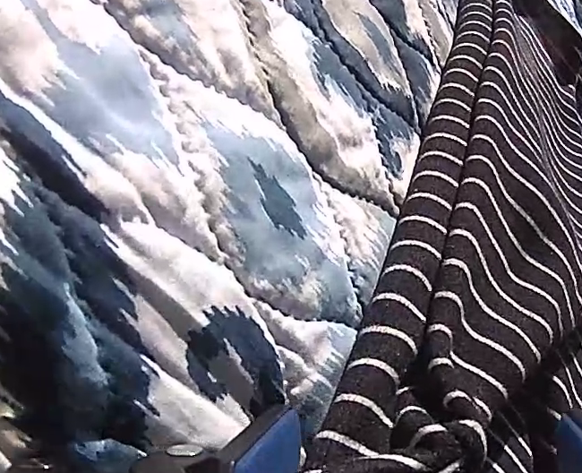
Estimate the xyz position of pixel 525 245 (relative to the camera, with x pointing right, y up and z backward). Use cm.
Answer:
(8.4, -0.3, -23.1)

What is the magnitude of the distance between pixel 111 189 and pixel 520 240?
15.7cm

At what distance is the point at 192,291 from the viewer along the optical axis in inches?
5.46

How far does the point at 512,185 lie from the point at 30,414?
0.194 metres

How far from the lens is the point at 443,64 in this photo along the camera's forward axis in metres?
0.287

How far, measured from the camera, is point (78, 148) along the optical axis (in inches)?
4.91

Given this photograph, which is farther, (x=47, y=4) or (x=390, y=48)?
(x=390, y=48)

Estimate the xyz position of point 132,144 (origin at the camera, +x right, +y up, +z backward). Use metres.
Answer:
(-0.034, 0.019, -0.136)

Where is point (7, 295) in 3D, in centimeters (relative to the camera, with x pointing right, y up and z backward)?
(-4.8, -0.9, -10.5)

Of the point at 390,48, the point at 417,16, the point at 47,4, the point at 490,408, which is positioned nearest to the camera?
the point at 47,4

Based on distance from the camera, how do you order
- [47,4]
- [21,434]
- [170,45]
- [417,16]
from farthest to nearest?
1. [417,16]
2. [170,45]
3. [47,4]
4. [21,434]

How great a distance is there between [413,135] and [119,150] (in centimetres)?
13.9

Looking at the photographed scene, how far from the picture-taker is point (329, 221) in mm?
184

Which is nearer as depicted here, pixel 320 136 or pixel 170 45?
pixel 170 45

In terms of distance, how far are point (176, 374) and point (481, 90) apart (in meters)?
0.194

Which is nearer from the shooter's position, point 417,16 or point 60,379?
point 60,379

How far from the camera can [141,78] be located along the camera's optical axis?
0.143 metres

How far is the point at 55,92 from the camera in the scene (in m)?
0.123

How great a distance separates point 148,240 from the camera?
0.133 metres

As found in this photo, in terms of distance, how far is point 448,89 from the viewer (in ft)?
0.863

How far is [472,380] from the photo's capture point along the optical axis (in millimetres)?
179

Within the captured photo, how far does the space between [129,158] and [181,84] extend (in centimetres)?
2.7
